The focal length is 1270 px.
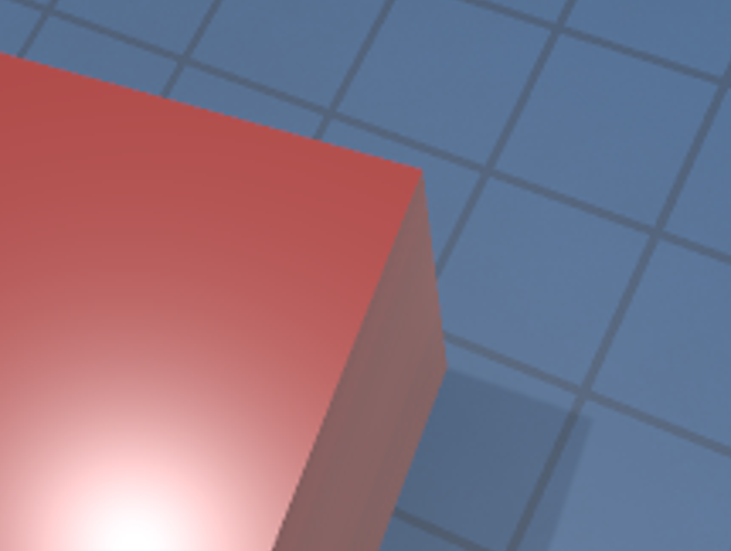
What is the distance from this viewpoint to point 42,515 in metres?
0.109

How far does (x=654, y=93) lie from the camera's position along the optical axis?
183mm

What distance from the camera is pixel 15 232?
12.1 centimetres

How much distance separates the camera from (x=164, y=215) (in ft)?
0.393

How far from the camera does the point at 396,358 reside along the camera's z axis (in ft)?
0.439

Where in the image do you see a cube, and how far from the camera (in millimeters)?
(90,396), 113 millimeters
